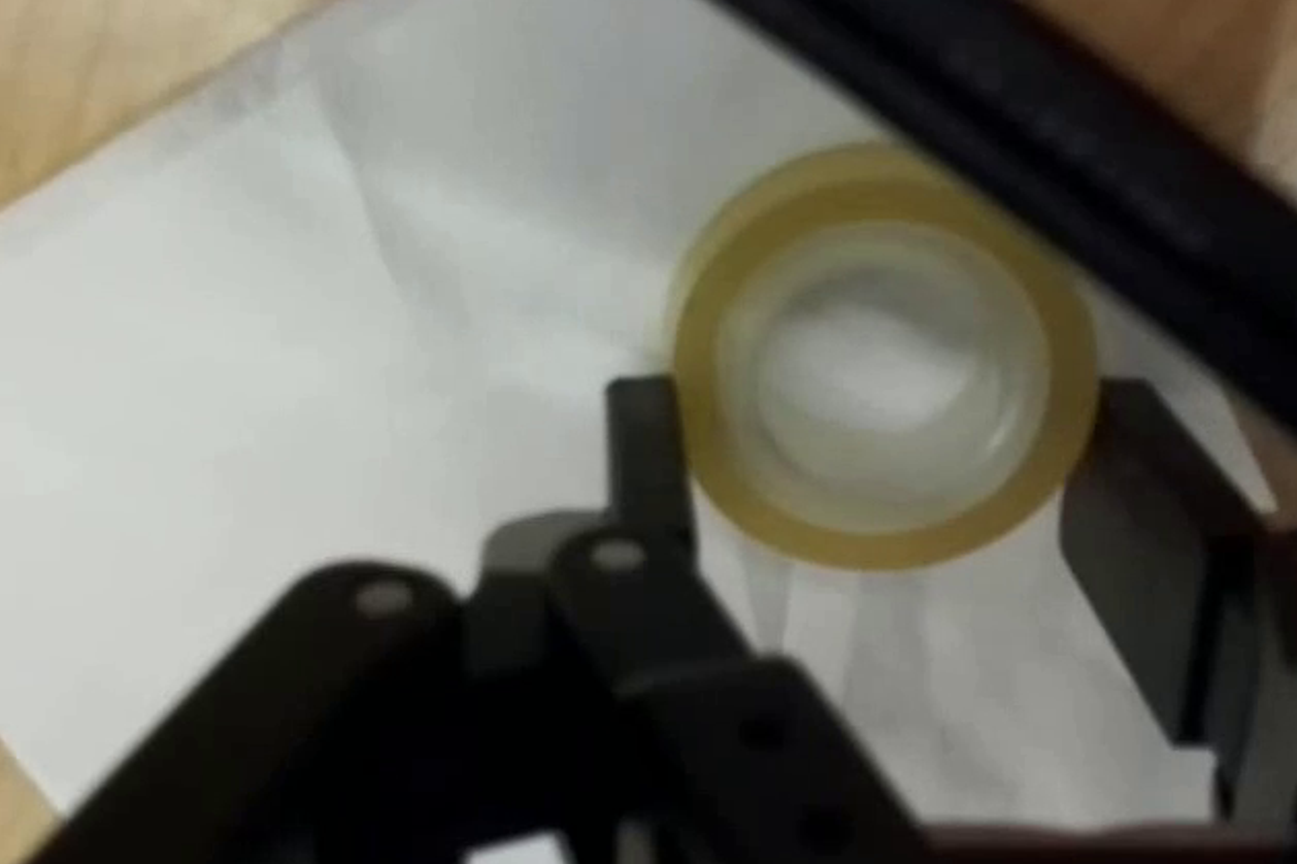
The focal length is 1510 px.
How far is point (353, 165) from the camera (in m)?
0.17
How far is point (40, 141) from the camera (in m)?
0.18
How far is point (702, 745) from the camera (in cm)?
9.3
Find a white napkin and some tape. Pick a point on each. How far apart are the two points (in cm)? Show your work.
White napkin: at (240, 372), depth ≈ 18.7 cm
Tape: at (871, 495), depth ≈ 17.5 cm
Offset across the image ≈ 7.7 cm
Depth offset = 18.7 − 17.5 = 1.2 cm
Straight-line distance = √(offset across the image² + depth offset²) = √(7.7² + 1.2²) = 7.8 cm
